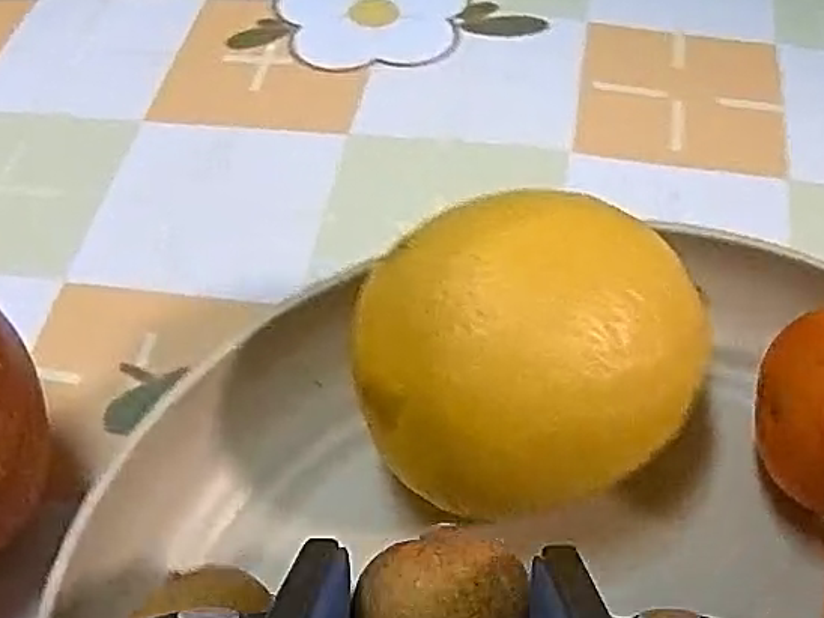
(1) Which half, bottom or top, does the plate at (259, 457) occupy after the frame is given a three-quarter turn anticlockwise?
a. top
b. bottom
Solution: a.
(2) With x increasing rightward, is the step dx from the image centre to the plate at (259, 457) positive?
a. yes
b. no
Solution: b.
